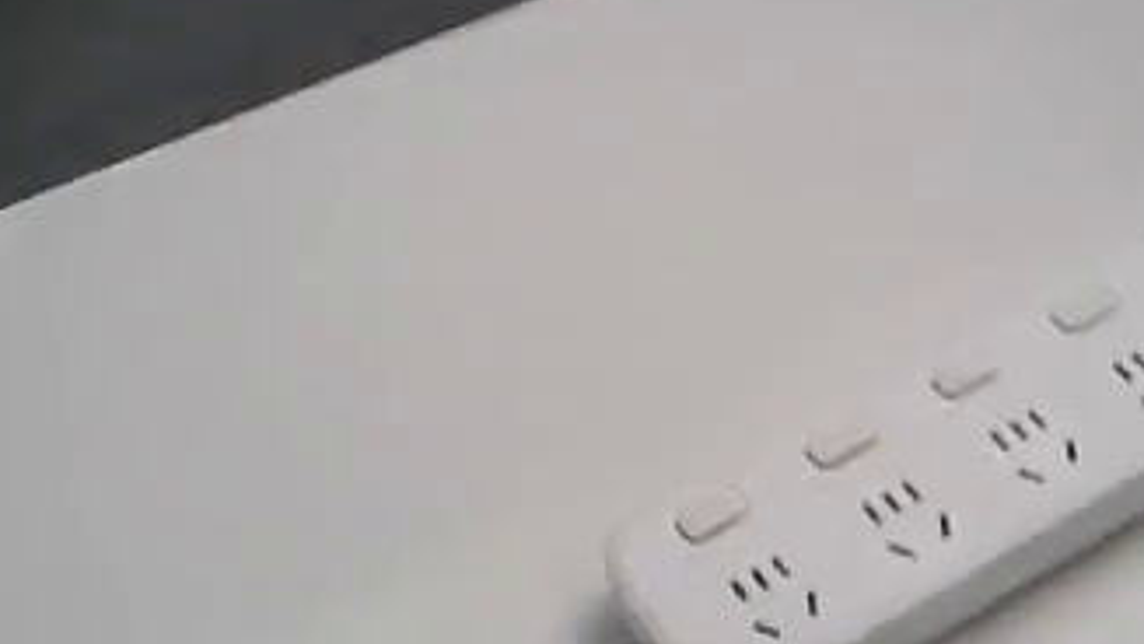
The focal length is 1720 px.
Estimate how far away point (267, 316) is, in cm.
55.3
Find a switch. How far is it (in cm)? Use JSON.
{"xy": [701, 516], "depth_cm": 44.7}
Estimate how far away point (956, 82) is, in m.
0.585
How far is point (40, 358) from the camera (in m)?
0.552
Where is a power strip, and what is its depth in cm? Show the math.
Position in the image: (921, 505)
Edges: (976, 341), (1086, 544)
Apparent size = sqrt((1086 - 976)^2 + (544 - 341)^2) = 231 px
Physical size ≈ 6.4 cm
Distance from the camera = focal length * physical size / apparent size = 1720 * 6.4 / 231 = 47.7 cm
